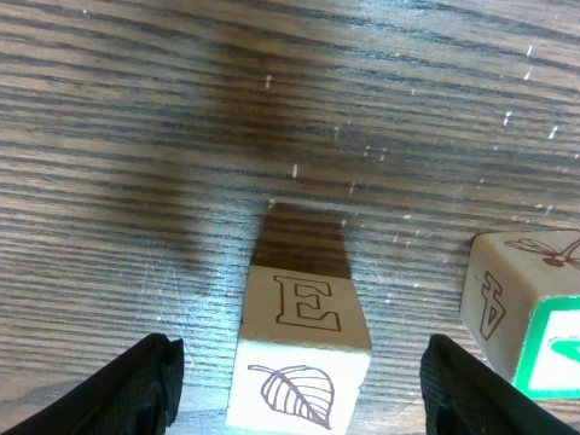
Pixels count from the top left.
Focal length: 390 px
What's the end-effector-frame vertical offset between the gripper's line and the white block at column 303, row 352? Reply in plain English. Seen from the wrist camera, the white block at column 303, row 352 sits off the gripper axis vertically, at 10 mm up.
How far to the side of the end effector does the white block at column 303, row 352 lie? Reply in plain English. Seen from the wrist camera, the white block at column 303, row 352 is offset from the fingertips by 4 mm right.
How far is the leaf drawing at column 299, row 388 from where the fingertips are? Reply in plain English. The distance separating the leaf drawing at column 299, row 388 from the fingertips is 9 mm.
